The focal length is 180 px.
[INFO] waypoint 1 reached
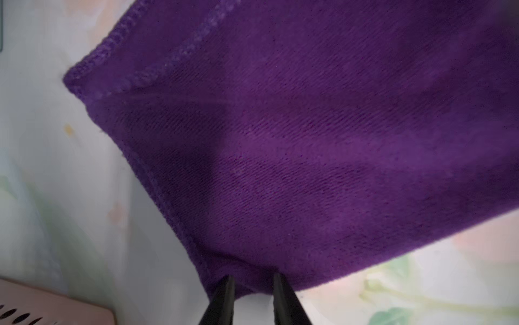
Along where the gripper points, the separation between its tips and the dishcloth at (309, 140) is 1.3 centimetres.
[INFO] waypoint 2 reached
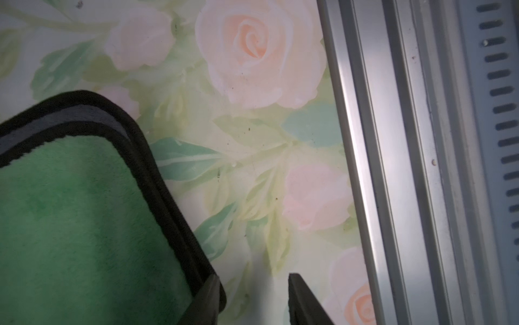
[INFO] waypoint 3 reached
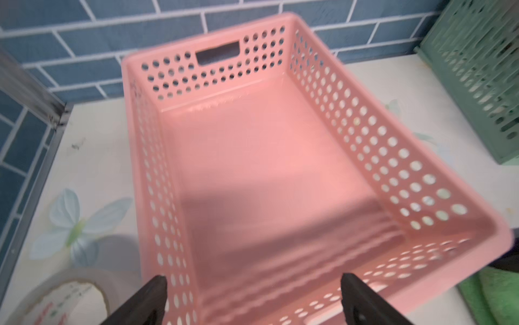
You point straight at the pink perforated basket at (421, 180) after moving 15.3 centimetres right and 0.4 centimetres up.
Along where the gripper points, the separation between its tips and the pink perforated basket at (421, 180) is 8.2 centimetres.
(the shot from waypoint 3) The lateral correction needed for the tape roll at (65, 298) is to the left.
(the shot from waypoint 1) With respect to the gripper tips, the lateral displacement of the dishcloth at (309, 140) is 2.3 centimetres right.
